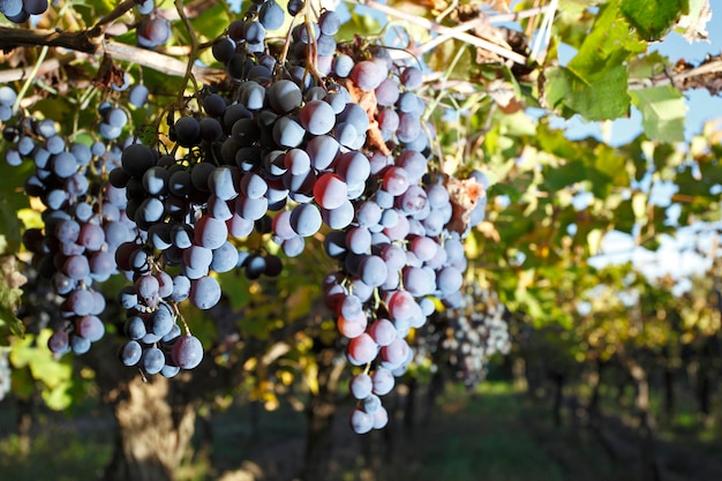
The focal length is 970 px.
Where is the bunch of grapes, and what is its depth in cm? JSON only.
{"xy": [474, 333], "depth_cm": 129.9}
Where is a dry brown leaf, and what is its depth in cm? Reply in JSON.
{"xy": [370, 112], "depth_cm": 53.6}
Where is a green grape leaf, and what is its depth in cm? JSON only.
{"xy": [589, 92], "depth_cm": 62.5}
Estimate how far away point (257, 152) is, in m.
0.489
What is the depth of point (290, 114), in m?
0.487
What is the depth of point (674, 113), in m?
0.720
